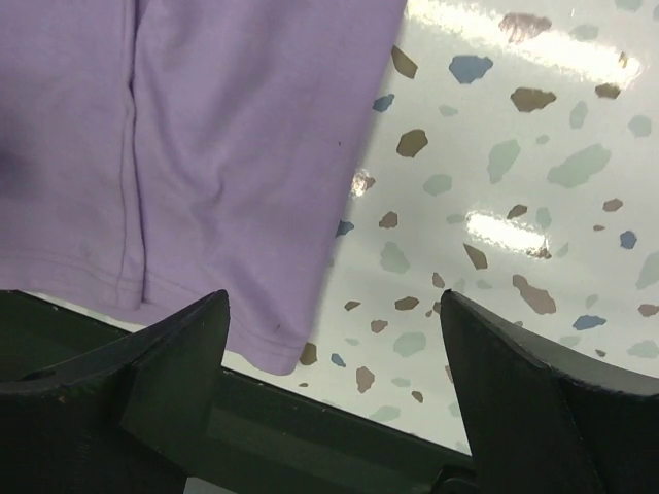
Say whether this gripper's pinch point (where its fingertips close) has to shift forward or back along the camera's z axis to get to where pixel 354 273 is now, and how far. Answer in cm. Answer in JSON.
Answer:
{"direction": "forward", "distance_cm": 8.5}

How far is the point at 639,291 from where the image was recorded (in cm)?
20.9

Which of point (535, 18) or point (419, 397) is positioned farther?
point (419, 397)

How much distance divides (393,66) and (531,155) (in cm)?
7.9

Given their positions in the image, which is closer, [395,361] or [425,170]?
[425,170]

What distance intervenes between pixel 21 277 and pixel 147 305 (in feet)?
0.33

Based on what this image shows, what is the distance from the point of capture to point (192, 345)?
0.361 feet

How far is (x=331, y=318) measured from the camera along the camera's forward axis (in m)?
0.25

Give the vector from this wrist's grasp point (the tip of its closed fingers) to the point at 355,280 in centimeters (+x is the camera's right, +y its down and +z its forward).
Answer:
(1.2, -0.2, 8.7)

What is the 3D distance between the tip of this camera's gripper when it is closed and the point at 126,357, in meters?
0.08

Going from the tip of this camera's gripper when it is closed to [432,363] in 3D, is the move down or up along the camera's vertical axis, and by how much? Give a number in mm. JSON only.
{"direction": "down", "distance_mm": 50}

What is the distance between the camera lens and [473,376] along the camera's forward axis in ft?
0.37

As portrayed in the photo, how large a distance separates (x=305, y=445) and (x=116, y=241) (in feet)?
0.62

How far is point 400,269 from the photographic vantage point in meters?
0.23

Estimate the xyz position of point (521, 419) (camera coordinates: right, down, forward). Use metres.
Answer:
(0.039, 0.035, 0.084)

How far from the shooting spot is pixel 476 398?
111 mm

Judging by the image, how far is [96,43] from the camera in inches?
8.32

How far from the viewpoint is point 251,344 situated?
25.8 cm

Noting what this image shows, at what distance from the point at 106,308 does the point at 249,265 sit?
0.370ft

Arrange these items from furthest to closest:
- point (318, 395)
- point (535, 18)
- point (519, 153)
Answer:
point (318, 395) → point (519, 153) → point (535, 18)

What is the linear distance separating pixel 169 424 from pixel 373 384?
0.18 m

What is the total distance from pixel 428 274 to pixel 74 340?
0.838ft

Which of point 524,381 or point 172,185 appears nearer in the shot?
point 524,381

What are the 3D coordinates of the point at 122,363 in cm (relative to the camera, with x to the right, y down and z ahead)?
(-4.3, 2.2, 8.1)

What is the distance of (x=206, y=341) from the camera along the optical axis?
12.2 centimetres

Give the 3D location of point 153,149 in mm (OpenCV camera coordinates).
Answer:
(-104, -59, 228)

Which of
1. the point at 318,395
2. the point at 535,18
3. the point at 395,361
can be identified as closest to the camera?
the point at 535,18
